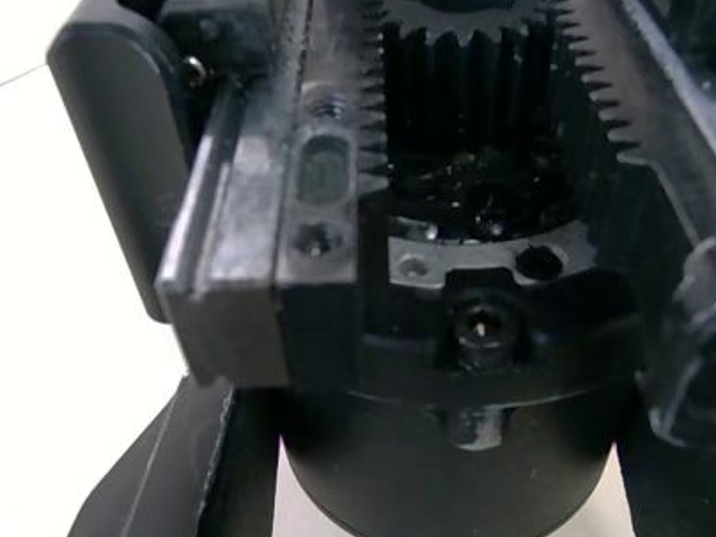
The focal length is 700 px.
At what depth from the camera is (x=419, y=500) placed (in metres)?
0.08

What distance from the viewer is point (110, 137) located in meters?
0.06

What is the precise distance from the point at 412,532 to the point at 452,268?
0.04 meters

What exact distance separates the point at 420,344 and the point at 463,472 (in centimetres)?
2.3

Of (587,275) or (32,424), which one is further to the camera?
(32,424)

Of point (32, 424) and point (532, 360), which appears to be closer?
point (532, 360)

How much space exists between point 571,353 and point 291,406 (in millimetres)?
35

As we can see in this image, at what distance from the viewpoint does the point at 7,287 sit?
16.8 cm

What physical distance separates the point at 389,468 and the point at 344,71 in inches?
1.61

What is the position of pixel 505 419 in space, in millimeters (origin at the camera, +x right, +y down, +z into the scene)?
(13, 14, 64)

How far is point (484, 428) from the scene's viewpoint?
0.205 feet

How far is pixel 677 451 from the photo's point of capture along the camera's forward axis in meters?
0.07

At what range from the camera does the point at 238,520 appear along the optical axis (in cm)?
6.8

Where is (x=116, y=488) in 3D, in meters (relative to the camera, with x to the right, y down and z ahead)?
(-0.022, 0.020, 0.063)

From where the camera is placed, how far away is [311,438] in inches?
3.12

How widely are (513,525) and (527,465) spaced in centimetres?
1.4

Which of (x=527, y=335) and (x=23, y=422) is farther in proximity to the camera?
(x=23, y=422)

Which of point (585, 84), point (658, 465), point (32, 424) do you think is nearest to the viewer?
point (585, 84)

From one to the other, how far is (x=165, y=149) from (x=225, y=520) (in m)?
0.03

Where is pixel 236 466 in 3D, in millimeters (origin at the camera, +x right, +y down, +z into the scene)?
(-12, 19, 68)

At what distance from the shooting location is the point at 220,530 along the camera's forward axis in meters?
0.06

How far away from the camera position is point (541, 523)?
3.28 inches

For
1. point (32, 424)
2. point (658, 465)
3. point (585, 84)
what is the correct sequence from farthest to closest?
point (32, 424), point (658, 465), point (585, 84)
